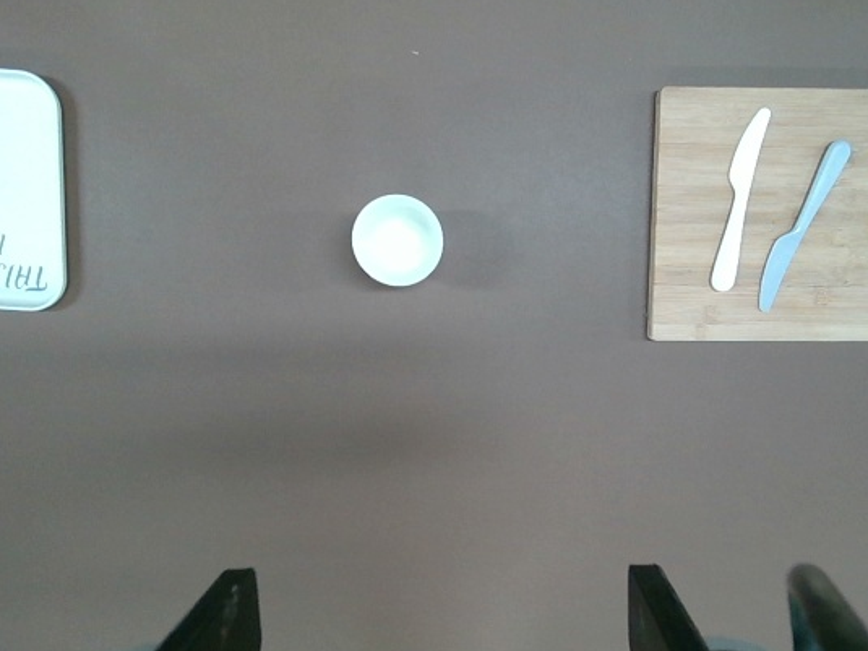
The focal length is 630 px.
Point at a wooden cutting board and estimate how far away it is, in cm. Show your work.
Location: (846, 291)
Endpoints: (824, 90), (824, 338)
Apparent size = 338 - 90 = 248 px
Actual size: about 23.5 cm
Distance = focal length * actual size / apparent size = 630 * 23.5 / 248 = 59.7 cm
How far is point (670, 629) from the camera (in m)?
0.118
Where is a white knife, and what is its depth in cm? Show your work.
Location: (742, 172)
Endpoints: (718, 291), (756, 113)
Apparent size = sqrt((756 - 718)^2 + (291 - 113)^2) = 182 px
Actual size: about 16.8 cm
Distance = focal length * actual size / apparent size = 630 * 16.8 / 182 = 58.2 cm
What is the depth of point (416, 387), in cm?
62.5
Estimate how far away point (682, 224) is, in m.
0.595
